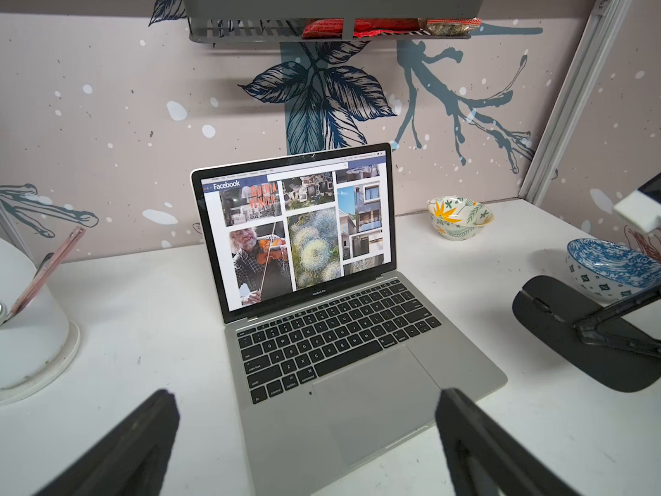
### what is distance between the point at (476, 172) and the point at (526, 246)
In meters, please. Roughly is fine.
0.24

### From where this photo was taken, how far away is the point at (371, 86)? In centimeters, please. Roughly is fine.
56

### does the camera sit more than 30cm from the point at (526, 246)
Yep.

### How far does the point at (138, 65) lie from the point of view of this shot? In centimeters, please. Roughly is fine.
43

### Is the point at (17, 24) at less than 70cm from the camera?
Yep.

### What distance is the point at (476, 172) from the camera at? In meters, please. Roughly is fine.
0.75

